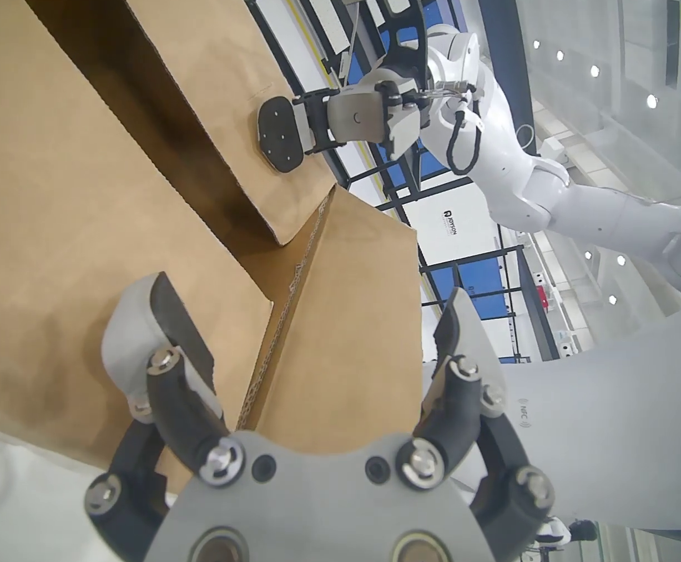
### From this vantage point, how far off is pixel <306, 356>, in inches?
7.3in

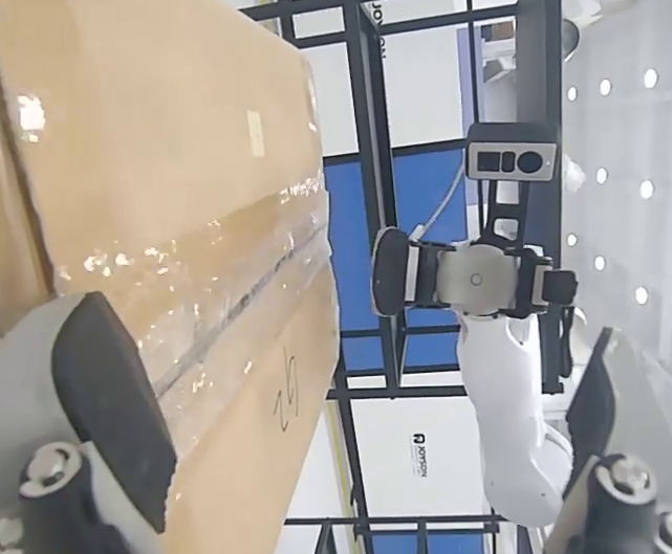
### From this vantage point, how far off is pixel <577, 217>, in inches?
240.7in

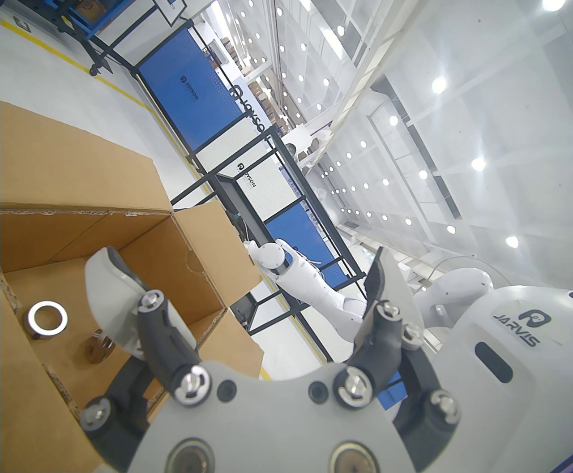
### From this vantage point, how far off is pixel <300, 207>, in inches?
119.5in

